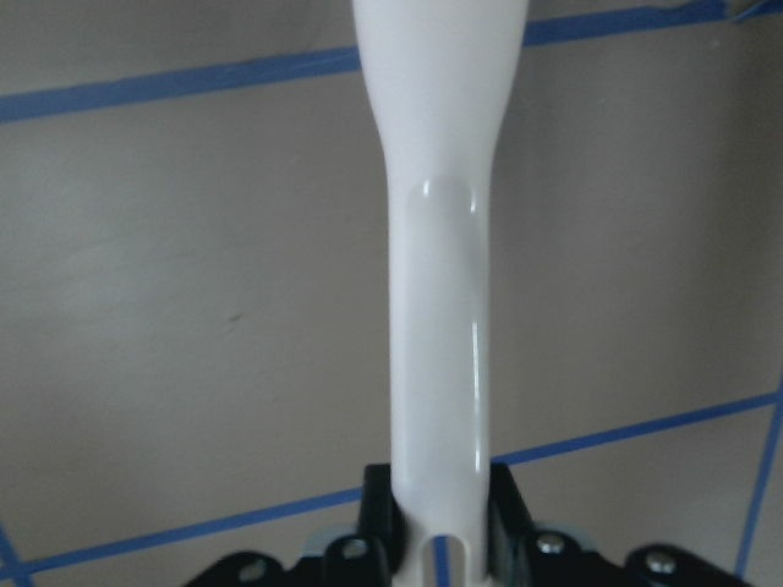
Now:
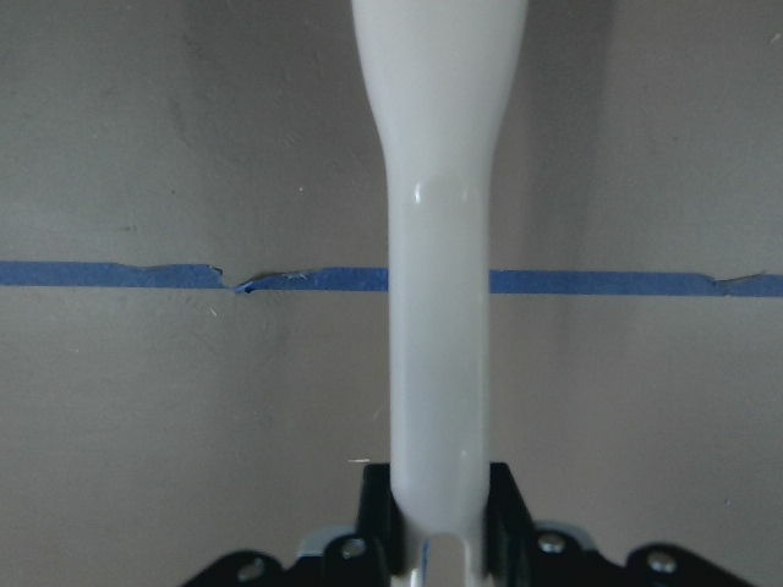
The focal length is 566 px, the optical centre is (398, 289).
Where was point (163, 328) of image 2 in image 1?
[668, 71]
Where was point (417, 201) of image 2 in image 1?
moved
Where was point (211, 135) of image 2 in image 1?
out of view
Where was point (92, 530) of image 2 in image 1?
[567, 295]
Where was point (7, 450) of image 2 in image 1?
[519, 221]
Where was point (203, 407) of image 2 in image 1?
[682, 148]
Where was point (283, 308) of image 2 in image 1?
[759, 39]
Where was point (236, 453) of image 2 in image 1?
[697, 191]
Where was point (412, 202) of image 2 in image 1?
moved
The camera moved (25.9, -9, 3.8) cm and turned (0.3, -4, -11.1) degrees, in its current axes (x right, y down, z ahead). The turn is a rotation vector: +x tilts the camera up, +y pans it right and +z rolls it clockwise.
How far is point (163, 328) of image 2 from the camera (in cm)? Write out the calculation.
Same point in image 1: (668, 71)
Lens distortion: small
With the camera's turn undone = (668, 71) rotated by (-0.3, 4, 11.1) degrees = (756, 128)
Disparity in x = 756 - 163 = 593 px
Pixels from centre = 756 - 398 = 358 px
Depth = (focal length * move right - pixels from centre * move ahead) / disparity = (566 * 25.9 - 358 * 3.8) / 593 = (14659.4 - 1360.4) / 593 = 13299 / 593 = 22.4 cm
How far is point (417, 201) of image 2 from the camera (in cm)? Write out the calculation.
Same point in image 1: it moved, so can't triangulate
Depth by eye: about 13.2 cm
